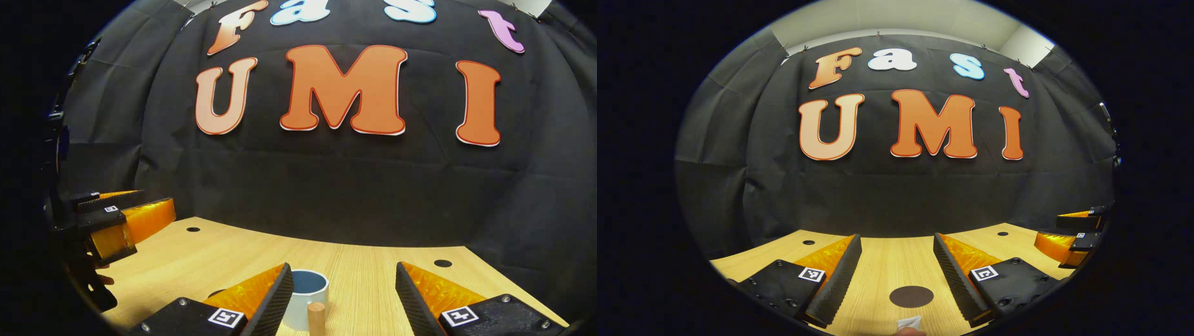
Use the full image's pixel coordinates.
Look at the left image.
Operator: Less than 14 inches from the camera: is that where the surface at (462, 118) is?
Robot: No
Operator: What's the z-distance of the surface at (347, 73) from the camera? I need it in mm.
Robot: 632 millimetres
